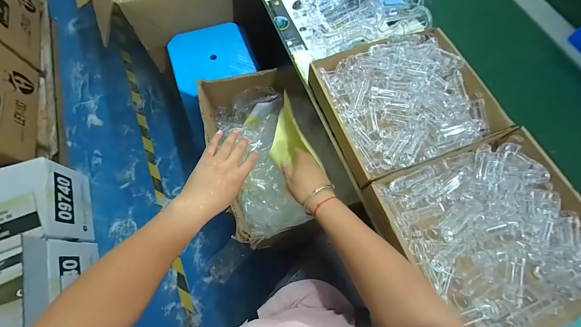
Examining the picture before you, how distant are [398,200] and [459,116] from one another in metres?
0.20

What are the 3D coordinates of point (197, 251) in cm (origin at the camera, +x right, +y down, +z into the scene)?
(-41.1, 38.9, 112.3)

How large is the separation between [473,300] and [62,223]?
1.32 m

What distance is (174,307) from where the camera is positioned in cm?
105.7

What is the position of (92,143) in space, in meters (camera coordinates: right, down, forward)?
(-1.036, -0.106, 1.328)

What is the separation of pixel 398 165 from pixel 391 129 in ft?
0.30

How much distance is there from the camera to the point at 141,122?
1372 mm

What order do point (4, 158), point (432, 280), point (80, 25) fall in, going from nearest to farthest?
1. point (432, 280)
2. point (4, 158)
3. point (80, 25)

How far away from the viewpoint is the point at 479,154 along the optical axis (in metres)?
0.46

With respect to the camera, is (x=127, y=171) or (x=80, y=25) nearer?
(x=127, y=171)

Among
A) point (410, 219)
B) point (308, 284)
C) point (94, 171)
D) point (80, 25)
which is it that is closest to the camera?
point (410, 219)

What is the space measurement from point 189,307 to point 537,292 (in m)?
1.12

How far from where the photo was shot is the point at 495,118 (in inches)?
19.32

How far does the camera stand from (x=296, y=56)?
585 millimetres

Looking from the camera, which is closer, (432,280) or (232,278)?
(432,280)

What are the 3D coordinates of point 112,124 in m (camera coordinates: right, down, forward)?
(-0.957, -0.210, 1.363)

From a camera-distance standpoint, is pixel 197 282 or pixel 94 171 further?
pixel 94 171

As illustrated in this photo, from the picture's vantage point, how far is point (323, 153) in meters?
0.75

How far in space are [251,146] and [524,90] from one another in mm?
992

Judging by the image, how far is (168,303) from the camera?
3.468 ft

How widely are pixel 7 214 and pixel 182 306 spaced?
71.4 centimetres

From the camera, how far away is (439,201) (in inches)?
17.46

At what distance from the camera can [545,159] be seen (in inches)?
17.10
